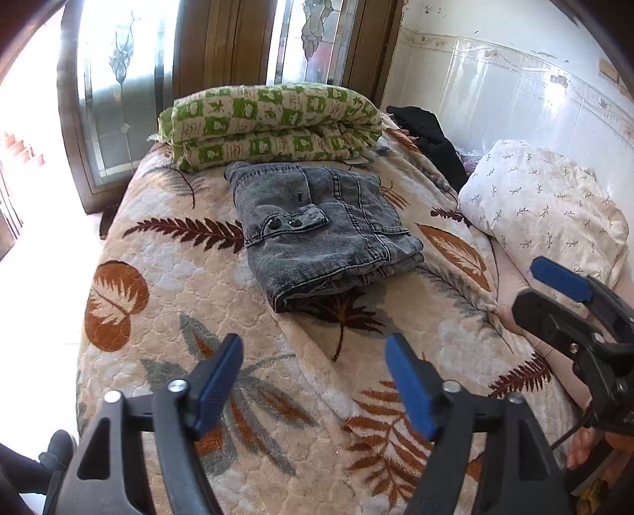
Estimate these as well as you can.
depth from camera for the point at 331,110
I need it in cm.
40.6 cm.
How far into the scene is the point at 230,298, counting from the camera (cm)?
24.1 cm.
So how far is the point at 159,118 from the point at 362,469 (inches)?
22.1 in.
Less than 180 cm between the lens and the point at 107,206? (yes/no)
Yes.
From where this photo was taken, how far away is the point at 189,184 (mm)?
362 mm.
